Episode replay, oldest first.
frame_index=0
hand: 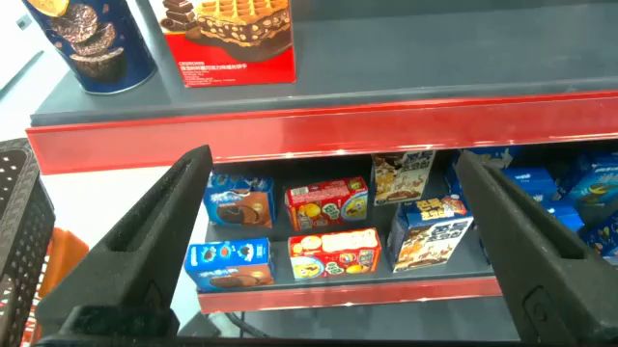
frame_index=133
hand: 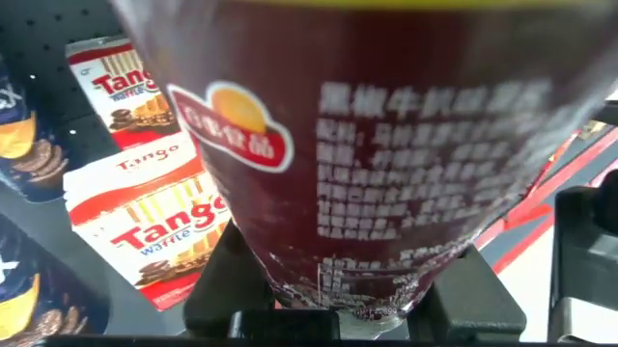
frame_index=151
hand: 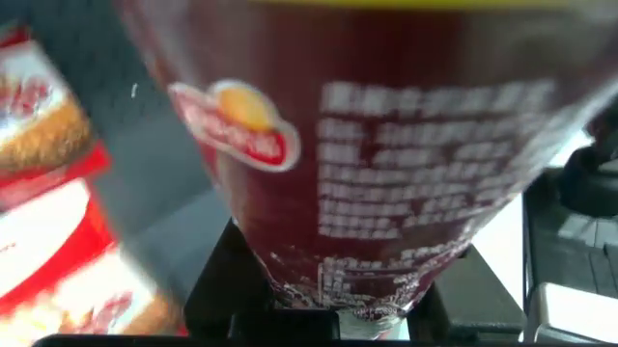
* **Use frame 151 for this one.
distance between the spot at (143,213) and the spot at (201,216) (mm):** 51
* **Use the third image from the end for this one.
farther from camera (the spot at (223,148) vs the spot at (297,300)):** spot at (297,300)
